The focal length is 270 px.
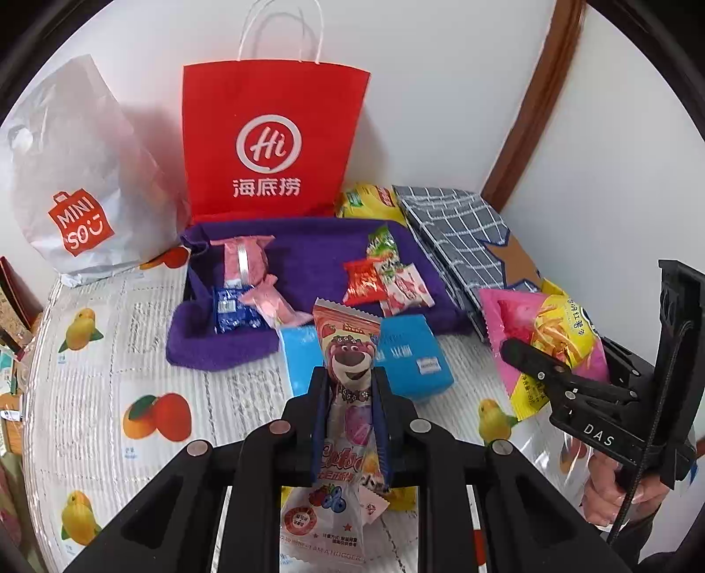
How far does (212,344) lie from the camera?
235mm

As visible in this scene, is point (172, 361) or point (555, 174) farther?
point (555, 174)

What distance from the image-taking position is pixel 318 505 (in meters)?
0.074

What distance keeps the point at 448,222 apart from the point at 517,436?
40.2 centimetres

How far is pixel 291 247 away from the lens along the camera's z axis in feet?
1.288

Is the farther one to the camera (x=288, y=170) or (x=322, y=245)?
(x=322, y=245)

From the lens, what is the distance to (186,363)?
0.788ft

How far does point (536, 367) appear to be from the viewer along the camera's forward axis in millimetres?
135

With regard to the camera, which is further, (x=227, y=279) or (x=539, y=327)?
(x=227, y=279)

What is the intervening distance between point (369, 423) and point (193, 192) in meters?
0.364

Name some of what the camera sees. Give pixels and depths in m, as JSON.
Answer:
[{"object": "bear snack packet", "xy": [350, 353], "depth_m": 0.115}]

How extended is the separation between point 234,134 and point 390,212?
301 mm

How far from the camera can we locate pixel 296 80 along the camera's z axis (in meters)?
0.231

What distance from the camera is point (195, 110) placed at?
21.7 cm

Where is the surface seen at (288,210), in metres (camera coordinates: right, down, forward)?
(-0.089, -0.143, 0.381)

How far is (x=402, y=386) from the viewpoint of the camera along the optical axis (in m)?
0.229

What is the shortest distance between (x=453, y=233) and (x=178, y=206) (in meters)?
0.484

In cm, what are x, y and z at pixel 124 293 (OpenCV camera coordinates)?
(-30.7, -1.8, 27.7)
